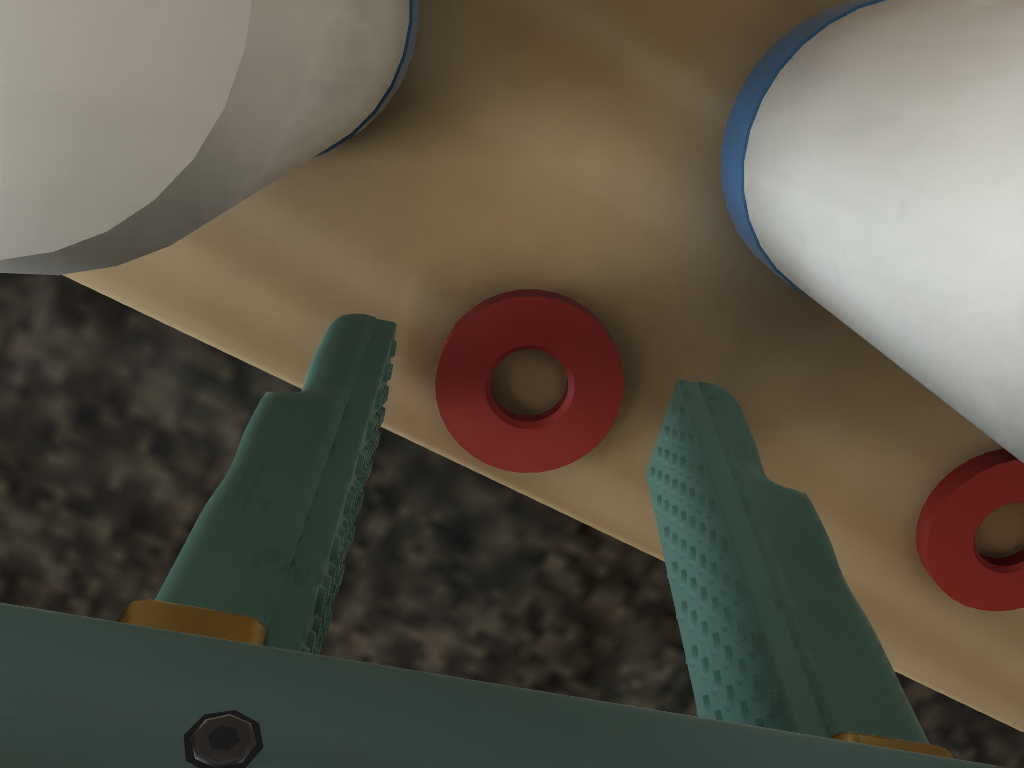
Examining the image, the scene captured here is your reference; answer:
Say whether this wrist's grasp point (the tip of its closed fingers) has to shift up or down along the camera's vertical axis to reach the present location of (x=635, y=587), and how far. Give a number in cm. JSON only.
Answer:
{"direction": "down", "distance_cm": 4.2}

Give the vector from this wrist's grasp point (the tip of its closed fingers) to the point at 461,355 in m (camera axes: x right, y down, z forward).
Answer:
(-0.011, -0.008, 0.006)

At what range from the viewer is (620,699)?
0.207m

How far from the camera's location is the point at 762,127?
5.24 inches

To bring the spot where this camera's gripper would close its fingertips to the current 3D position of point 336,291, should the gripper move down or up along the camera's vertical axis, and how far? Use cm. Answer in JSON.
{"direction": "up", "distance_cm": 1.9}

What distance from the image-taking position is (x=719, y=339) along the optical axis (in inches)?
6.46

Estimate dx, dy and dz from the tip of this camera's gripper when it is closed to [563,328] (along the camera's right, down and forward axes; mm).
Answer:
(7, -13, 5)

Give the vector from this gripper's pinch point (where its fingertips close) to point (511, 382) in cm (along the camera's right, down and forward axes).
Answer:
(-0.3, -0.3, 1.3)

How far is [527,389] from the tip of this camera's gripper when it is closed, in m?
0.014

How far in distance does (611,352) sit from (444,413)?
0.105ft

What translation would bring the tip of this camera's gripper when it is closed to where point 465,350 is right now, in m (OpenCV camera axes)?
(-0.011, -0.009, 0.006)

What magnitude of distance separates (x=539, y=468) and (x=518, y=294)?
33 millimetres

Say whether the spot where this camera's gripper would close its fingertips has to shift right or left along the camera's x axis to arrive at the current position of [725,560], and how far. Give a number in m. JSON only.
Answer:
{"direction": "right", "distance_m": 0.024}

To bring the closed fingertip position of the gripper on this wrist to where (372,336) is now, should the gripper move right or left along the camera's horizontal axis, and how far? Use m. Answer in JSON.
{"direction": "left", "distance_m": 0.024}

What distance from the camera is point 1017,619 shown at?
0.187 metres

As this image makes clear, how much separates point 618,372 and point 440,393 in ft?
0.106

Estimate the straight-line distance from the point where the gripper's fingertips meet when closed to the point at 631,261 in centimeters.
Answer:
3.1

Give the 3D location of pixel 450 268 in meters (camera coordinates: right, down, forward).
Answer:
(-0.011, -0.020, 0.158)

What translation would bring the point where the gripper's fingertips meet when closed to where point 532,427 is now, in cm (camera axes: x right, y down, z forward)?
(0.1, 0.5, 1.1)

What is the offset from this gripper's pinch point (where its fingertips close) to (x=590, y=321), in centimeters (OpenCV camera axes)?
(1.1, -1.4, 0.4)
